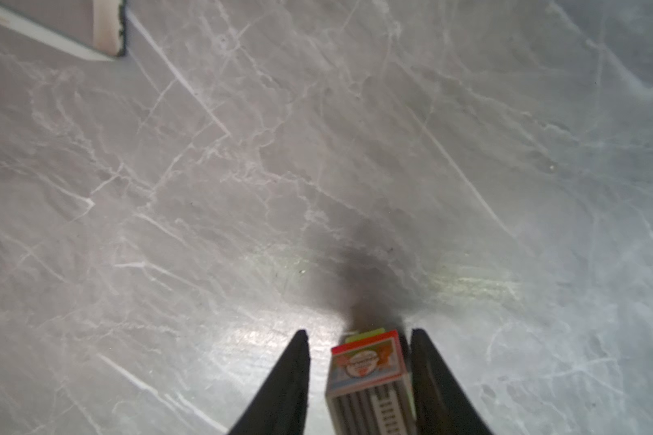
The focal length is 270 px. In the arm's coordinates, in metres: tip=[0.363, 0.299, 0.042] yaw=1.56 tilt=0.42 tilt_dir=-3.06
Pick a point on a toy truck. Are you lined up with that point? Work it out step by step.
Toy truck: pixel (369, 377)
Where the gripper would land: (364, 307)
Error right in the image ~ 0.002 m
Error up in the image ~ -0.011 m
Image right, in the arm's axes = (cos(yaw), sin(yaw)) = (cos(1.56), sin(1.56)) = (0.011, 1.000)
Image up, in the arm's axes = (-sin(yaw), cos(yaw)) = (-1.000, 0.011)
Move = error right * image right + error up * image up = 0.002 * (0.011, 1.000) + (-0.011) * (-1.000, 0.011) = (0.011, 0.002) m
Target = tip + move = (0.363, 0.299) + (0.011, 0.002) = (0.374, 0.301) m
Distance to move = sqrt(0.011**2 + 0.002**2) = 0.011 m
Lined up (within 0.02 m)? 0.011 < 0.02, so yes
